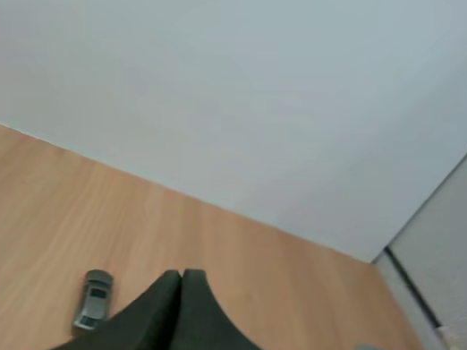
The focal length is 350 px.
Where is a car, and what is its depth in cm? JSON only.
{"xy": [92, 312], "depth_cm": 27.8}
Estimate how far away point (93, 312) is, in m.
0.278
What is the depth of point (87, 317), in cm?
27.4
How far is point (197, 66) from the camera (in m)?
0.427
